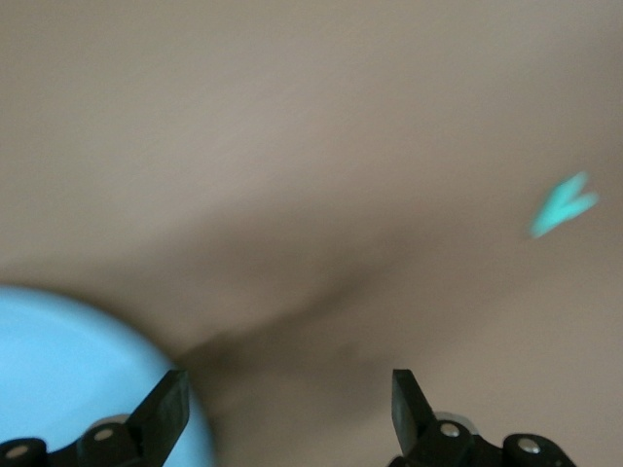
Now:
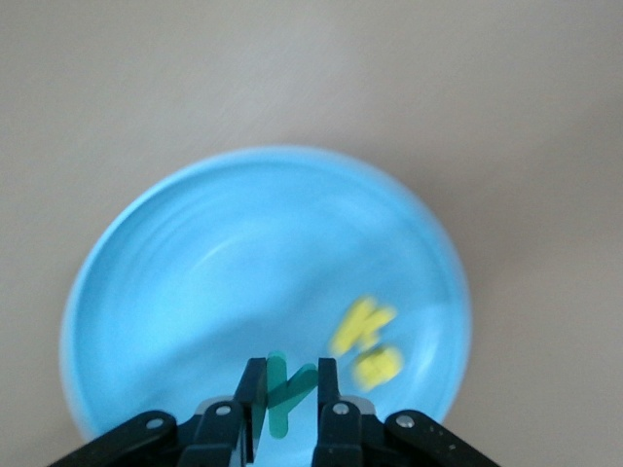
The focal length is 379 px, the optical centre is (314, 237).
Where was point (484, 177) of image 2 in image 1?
[259, 301]
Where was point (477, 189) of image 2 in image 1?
[251, 313]
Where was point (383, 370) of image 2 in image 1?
out of view
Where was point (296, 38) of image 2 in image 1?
[45, 157]
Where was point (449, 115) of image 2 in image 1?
[218, 238]
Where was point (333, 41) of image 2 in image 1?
[87, 161]
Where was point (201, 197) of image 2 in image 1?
out of view
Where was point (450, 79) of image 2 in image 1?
[219, 202]
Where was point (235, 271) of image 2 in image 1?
out of view
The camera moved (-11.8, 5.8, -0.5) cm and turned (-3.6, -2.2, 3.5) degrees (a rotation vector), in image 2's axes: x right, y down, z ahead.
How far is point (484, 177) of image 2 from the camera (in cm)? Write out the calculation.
Same point in image 1: (259, 301)
Lens distortion: small
Without the rotation = (259, 301) rotated by (3.6, 2.2, -3.5) degrees = (277, 279)
Parallax in x = 277 - 484 = -207 px
Pixels from centre = 277 - 314 = -37 px
Depth = (focal length × move right - pixels from centre × move ahead) / parallax = (379 × (-11.8) - (-37) × (-0.5)) / (-207) = (-4472.2 - 18.5) / (-207) = -4490.7 / (-207) = 21.7 cm
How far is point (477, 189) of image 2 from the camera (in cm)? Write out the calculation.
Same point in image 1: (251, 313)
Lens distortion: small
Without the rotation = (251, 313) rotated by (3.6, 2.2, -3.5) degrees = (270, 291)
Parallax in x = 270 - 477 = -207 px
Pixels from centre = 270 - 314 = -44 px
Depth = (focal length × move right - pixels from centre × move ahead) / parallax = (379 × (-11.8) - (-44) × (-0.5)) / (-207) = (-4472.2 - 22) / (-207) = -4494.2 / (-207) = 21.7 cm
